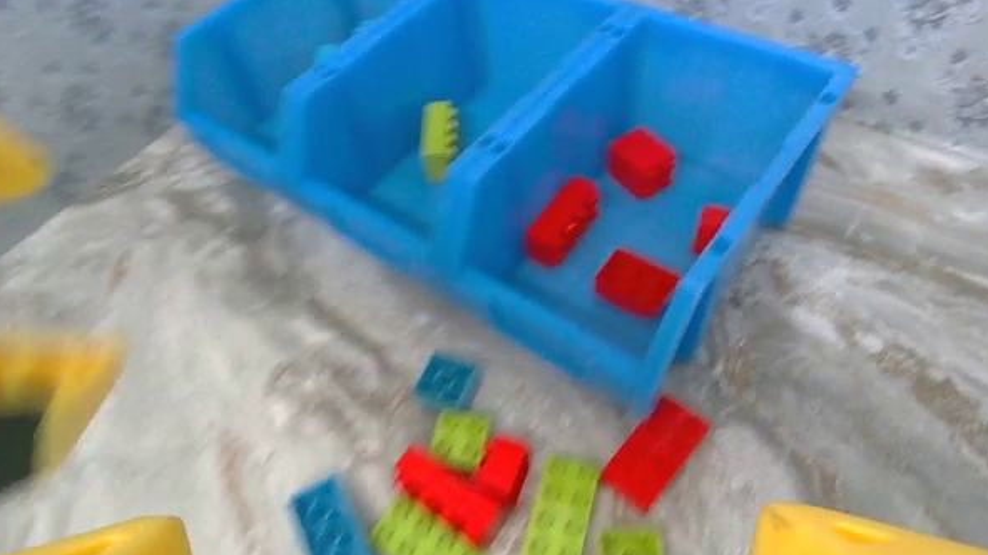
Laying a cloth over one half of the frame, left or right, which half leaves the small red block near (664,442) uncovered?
left

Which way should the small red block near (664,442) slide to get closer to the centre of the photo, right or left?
left

